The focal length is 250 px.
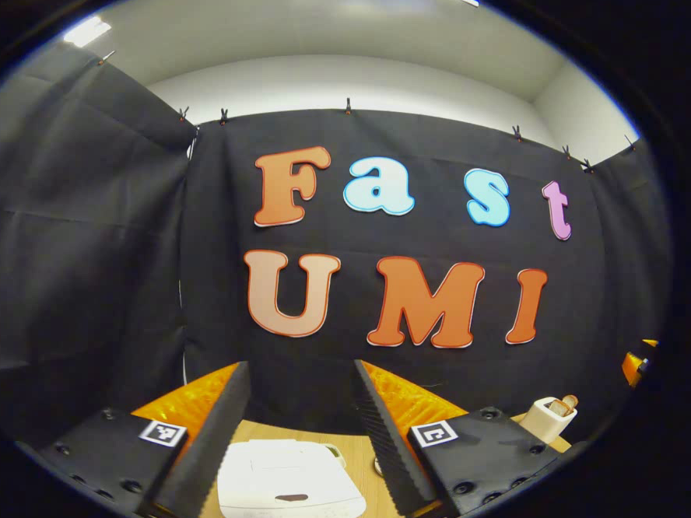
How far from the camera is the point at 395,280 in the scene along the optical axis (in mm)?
742

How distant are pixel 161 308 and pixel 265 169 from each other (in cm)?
71.5

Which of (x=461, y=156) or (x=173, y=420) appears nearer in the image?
(x=173, y=420)

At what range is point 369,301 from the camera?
75.0 cm

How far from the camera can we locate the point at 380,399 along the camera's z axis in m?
0.102

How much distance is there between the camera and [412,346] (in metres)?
0.724

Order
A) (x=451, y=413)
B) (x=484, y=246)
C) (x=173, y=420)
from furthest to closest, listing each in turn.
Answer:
(x=484, y=246)
(x=451, y=413)
(x=173, y=420)

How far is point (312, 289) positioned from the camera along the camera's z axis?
0.777 meters

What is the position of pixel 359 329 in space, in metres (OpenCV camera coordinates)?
(0.048, 0.247, 0.747)

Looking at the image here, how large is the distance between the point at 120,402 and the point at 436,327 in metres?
1.058

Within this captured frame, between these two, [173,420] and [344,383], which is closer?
[173,420]

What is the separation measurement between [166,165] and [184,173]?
0.119 meters

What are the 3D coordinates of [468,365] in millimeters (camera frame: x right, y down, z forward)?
(429, 392, 691)

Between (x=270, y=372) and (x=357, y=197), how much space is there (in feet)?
2.477

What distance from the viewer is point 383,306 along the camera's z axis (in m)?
0.740

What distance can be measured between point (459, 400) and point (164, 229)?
4.210 ft

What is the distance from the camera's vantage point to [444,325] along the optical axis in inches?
28.18

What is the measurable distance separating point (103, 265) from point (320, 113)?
1.002 metres

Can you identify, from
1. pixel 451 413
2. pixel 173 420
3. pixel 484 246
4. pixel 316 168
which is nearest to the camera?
pixel 173 420

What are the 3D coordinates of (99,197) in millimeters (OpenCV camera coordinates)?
(-669, -209, 414)

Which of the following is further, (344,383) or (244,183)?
(244,183)

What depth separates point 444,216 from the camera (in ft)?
2.478

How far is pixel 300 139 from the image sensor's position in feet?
2.791
